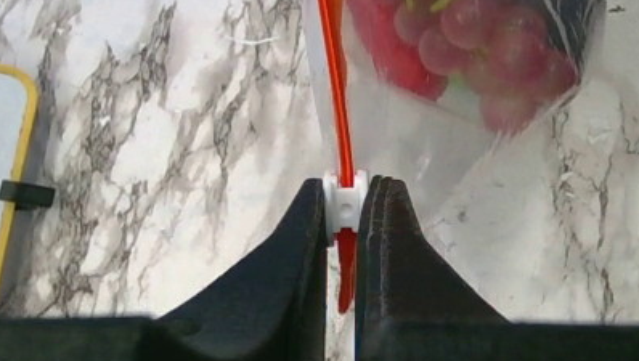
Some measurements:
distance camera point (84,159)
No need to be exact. Approx. 47 cm
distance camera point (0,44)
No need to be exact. Approx. 53 cm
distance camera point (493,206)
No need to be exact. Approx. 36 cm
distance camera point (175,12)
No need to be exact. Approx. 47 cm
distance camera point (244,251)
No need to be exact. Approx. 41 cm
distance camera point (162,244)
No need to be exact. Approx. 44 cm
